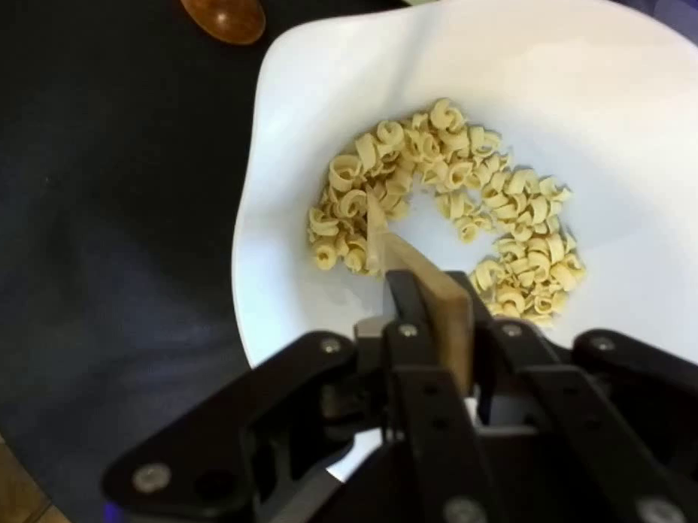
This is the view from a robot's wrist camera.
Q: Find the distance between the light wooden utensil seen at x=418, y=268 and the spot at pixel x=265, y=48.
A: around 29 cm
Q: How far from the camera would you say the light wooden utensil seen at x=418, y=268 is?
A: around 17 cm
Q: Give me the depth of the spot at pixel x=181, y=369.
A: around 46 cm
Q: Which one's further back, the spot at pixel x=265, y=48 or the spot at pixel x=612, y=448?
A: the spot at pixel x=265, y=48
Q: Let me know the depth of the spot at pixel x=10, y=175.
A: around 41 cm
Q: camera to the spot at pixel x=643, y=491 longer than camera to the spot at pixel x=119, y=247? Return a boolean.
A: false
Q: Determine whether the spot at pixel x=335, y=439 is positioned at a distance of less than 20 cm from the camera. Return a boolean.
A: true
